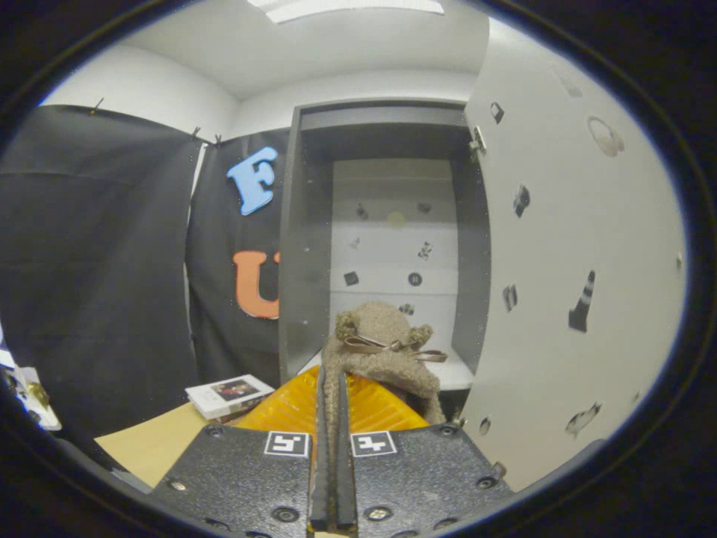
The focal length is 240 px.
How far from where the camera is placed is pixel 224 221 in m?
0.958

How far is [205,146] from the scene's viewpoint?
1.009m

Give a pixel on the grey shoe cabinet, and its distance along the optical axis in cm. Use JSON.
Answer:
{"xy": [305, 224], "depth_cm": 46.4}

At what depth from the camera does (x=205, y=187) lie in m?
0.974

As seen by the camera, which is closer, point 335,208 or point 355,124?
point 355,124

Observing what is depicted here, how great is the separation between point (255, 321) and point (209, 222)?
0.565m

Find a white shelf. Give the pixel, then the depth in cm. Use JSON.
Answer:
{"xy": [458, 373], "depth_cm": 40.3}

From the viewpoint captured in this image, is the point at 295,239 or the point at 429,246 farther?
the point at 429,246

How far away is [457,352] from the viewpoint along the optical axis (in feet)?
1.710

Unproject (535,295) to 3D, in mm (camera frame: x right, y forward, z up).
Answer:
(209, 229, -32)

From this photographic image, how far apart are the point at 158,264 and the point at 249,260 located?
1.363ft

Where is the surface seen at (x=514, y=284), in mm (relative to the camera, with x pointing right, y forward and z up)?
(213, 281, -21)

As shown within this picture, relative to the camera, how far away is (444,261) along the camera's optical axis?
62.1 cm

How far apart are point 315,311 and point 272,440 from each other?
475 millimetres

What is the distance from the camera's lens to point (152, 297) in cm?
72.8

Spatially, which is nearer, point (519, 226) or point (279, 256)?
point (519, 226)

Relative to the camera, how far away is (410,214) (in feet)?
2.121

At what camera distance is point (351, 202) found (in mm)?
673

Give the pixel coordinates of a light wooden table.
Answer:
(155,444)

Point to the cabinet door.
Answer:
(577, 224)

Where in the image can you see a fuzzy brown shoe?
(383,336)

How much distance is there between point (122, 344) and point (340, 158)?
43.36 inches
